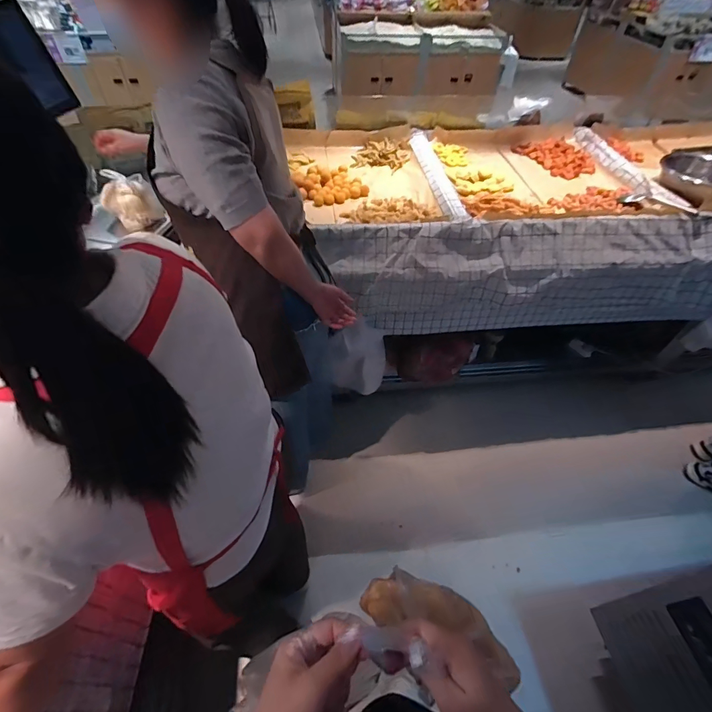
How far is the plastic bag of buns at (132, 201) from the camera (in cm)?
107.3
